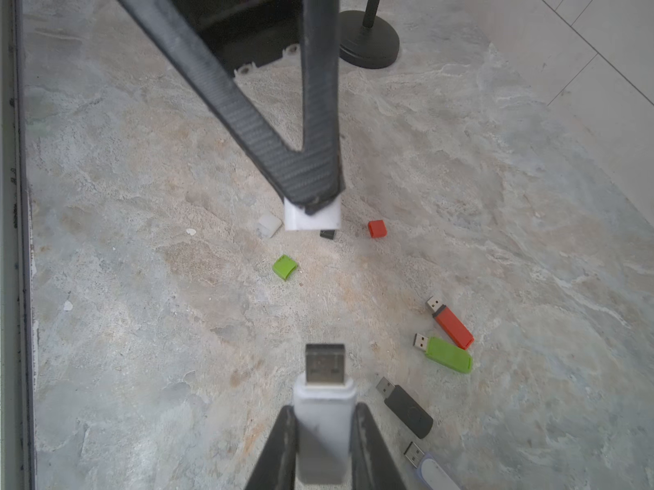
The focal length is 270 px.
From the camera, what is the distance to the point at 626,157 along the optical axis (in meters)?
0.392

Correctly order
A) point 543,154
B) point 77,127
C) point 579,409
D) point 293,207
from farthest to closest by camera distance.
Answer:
point 543,154 > point 77,127 > point 579,409 > point 293,207

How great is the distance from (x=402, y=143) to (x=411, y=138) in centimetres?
1.9

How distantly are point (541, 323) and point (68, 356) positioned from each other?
442mm

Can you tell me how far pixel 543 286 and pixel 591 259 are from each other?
0.295ft

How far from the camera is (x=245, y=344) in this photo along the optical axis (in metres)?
0.234

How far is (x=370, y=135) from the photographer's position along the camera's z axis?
1.244ft

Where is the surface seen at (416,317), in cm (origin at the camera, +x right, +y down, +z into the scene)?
(8.9, 6.9, 27.4)

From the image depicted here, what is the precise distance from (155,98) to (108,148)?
0.281 feet

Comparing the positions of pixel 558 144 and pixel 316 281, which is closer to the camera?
pixel 316 281

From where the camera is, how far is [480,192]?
0.366 metres

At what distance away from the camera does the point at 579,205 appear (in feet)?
1.264

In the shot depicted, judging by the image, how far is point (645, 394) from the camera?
0.282 meters

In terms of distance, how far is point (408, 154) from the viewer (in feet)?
1.230

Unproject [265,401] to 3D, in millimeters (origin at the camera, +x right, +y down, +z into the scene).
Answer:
(-50, 119, 217)

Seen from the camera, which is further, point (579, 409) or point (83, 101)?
point (83, 101)

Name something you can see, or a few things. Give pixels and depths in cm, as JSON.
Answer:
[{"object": "white usb drive", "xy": [323, 407], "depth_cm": 8.1}, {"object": "cover", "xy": [313, 218], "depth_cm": 8.9}]

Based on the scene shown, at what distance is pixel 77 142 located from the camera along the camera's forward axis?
29.4 cm
